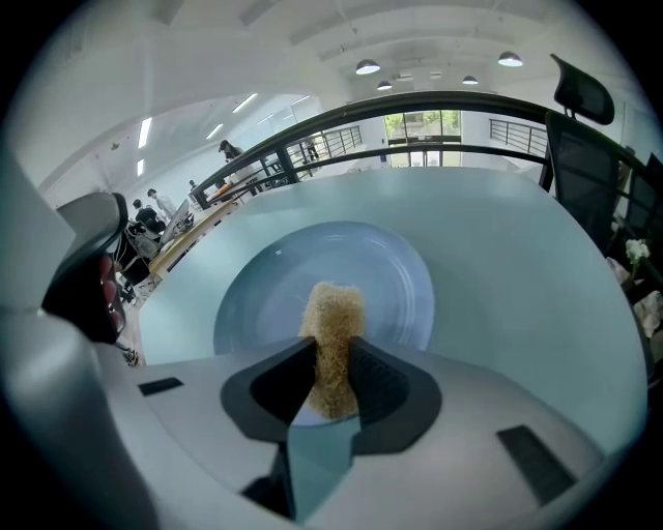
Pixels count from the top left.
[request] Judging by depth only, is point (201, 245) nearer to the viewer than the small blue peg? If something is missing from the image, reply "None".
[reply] None
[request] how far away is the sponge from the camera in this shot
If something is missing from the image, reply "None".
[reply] The sponge sits about 0.101 m away.
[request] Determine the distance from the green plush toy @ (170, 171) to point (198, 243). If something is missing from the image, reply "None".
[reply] None
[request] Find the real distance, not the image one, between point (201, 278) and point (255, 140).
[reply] Straight line: 6.829 m.
